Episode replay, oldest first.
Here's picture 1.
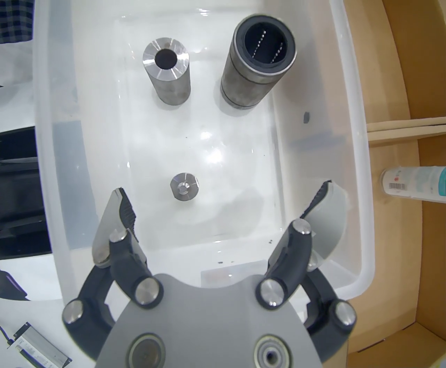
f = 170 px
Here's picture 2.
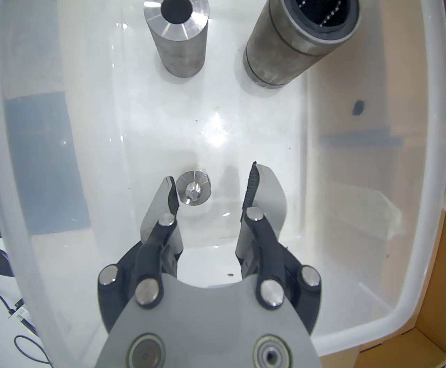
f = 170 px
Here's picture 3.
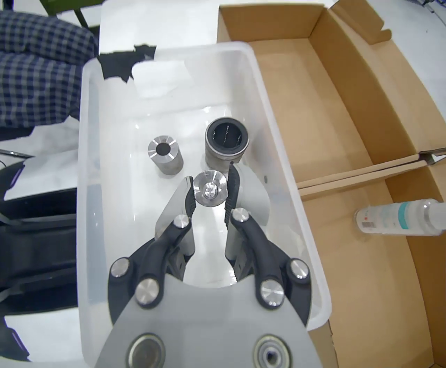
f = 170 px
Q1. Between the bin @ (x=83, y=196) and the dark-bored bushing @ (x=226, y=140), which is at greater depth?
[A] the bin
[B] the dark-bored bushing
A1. B

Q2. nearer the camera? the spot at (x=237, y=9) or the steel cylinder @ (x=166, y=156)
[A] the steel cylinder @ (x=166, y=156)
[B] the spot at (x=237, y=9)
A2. A

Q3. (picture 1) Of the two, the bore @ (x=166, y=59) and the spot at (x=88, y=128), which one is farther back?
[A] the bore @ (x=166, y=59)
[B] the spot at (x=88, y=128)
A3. B

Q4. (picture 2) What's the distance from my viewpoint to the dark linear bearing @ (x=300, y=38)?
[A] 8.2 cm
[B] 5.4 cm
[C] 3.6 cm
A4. A

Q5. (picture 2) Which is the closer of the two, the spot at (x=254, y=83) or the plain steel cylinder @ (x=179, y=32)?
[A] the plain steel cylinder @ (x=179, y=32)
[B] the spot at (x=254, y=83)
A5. A

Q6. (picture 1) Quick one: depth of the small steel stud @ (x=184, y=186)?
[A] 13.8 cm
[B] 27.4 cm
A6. A

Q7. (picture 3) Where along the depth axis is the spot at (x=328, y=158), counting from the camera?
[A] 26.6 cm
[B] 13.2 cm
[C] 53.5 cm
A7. A

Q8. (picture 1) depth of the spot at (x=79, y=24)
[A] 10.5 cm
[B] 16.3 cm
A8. B

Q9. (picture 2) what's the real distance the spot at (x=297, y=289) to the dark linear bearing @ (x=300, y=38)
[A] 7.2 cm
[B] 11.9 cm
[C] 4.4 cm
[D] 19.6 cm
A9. B

